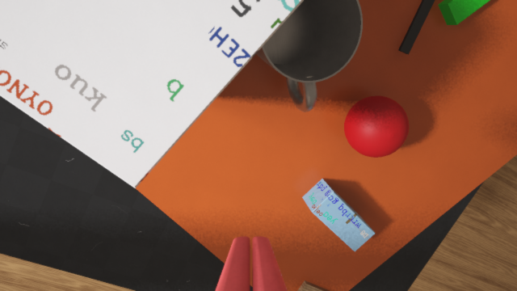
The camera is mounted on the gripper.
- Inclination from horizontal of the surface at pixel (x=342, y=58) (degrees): 88°
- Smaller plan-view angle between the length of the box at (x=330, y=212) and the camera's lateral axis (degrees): 46°
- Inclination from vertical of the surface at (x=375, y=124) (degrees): 54°
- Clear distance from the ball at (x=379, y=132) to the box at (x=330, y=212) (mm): 44 mm
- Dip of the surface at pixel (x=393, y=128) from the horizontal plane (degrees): 11°
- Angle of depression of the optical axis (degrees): 69°
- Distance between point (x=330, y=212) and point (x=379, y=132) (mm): 93 mm
